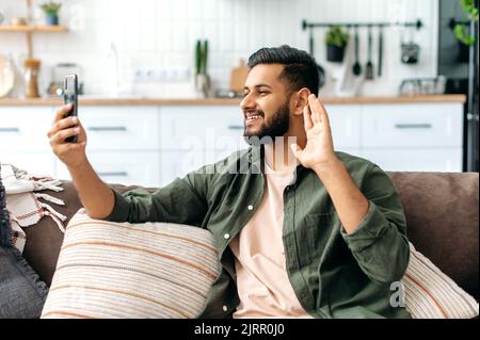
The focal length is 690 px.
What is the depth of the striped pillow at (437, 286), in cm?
145.3
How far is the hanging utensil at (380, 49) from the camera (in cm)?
407.4
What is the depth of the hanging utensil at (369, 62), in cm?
407.0
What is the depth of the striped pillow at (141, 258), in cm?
145.5
